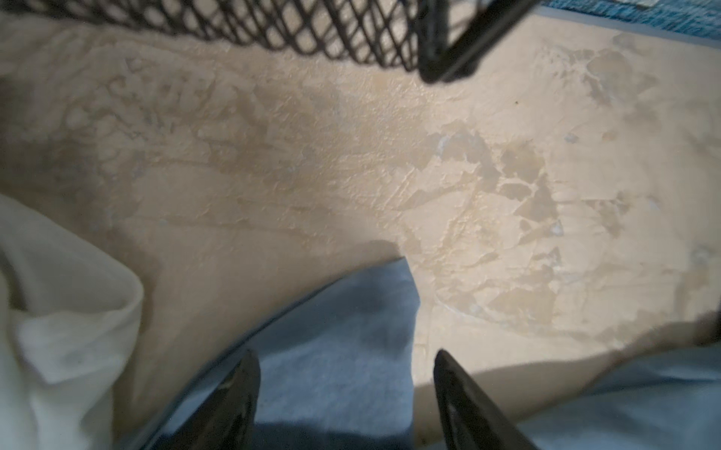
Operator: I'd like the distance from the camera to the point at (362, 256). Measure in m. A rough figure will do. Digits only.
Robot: 0.12
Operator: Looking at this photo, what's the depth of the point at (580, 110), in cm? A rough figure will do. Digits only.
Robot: 16
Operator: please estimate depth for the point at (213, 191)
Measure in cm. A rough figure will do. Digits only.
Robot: 12
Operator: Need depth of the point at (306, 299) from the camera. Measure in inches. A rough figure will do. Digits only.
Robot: 5
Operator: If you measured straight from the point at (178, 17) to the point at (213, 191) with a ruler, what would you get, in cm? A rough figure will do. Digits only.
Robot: 8
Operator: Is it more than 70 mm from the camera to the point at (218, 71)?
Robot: Yes
